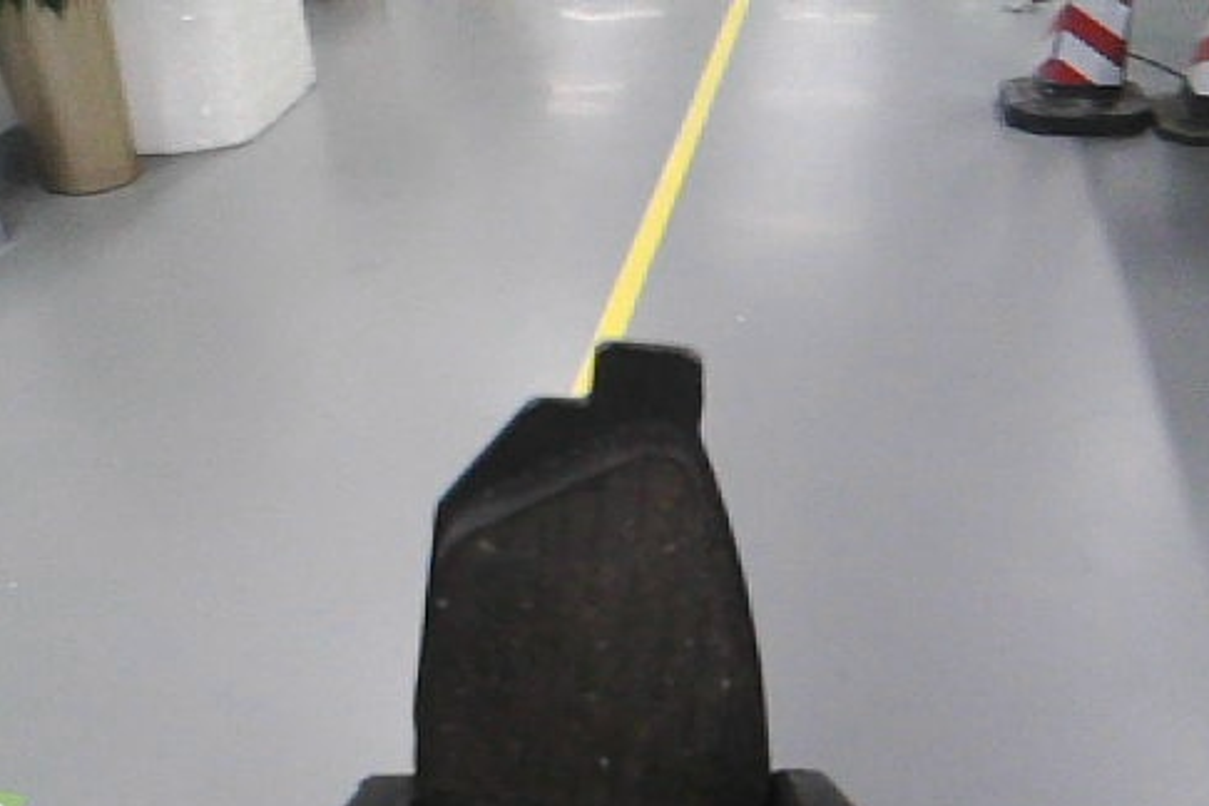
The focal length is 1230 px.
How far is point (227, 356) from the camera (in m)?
2.379
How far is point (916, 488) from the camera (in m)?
1.967
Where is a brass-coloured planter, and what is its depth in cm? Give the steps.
Location: (55, 55)
Edge pixels: (16, 103), (121, 82)
Apparent span = √((121 - 16)² + (103 - 82)²) = 107 px
True span ≈ 24.7 cm
Distance from the camera = focal length · true span / apparent span = 1230 · 24.7 / 107 = 283.9 cm
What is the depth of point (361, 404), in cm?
221.3
